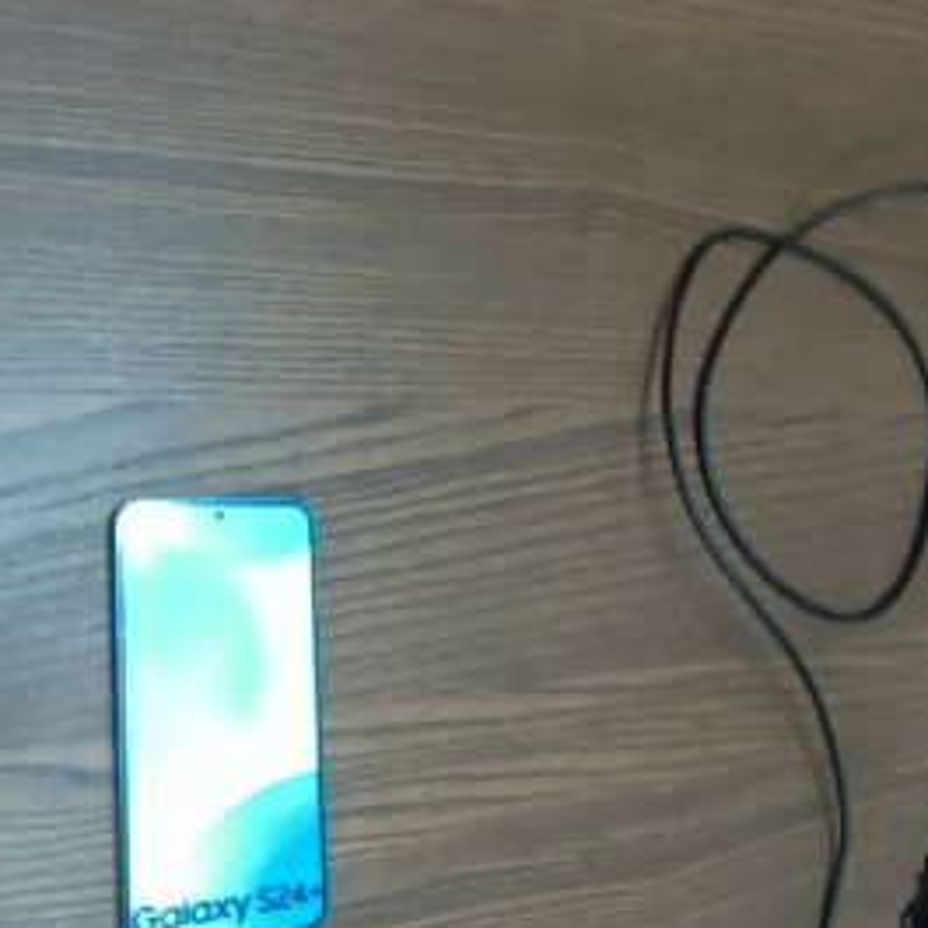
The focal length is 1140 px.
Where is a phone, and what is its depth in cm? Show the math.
Location: (225, 849)
Endpoints: (120, 729), (317, 724)
Size in pixels = √((317 - 120)² + (729 - 724)²) = 197 px
Physical size ≈ 7.2 cm
Depth = focal length · physical size / size in pixels = 1140 · 7.2 / 197 = 41.7 cm
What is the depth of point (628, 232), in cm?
53.5
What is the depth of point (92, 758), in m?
0.39
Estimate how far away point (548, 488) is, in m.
0.50
